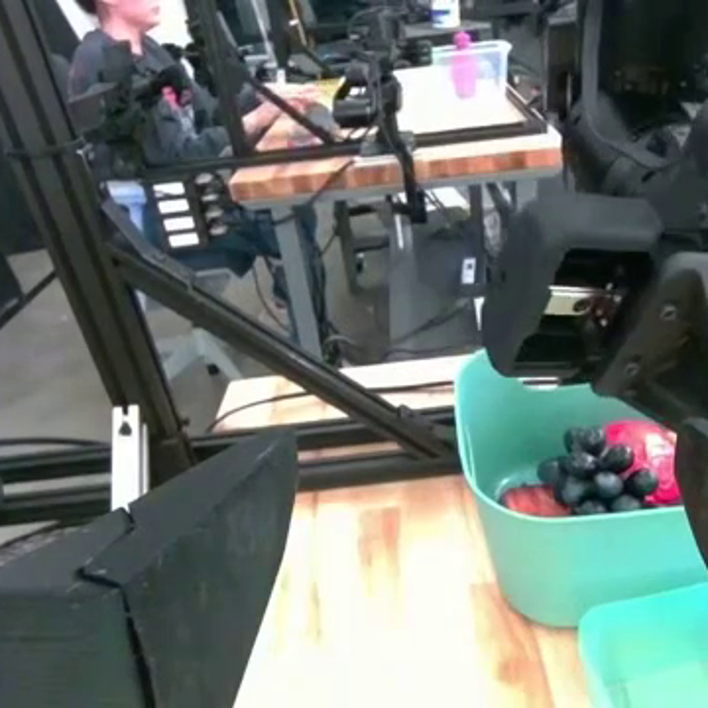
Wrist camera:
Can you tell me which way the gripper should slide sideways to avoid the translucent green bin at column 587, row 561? left
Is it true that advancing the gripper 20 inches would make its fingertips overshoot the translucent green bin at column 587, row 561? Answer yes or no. yes
